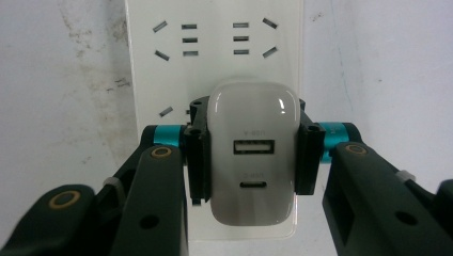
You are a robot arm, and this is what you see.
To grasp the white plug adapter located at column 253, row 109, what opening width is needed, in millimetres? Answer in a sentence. To grasp the white plug adapter located at column 253, row 109, the gripper must open about 33 mm.
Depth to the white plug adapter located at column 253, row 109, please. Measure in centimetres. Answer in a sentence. Relative to the camera, the white plug adapter located at column 253, row 109 sits at a depth of 8.7 cm.
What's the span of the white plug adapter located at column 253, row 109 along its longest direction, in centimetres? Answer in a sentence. Judging from the image, the white plug adapter located at column 253, row 109 is about 6.0 cm long.
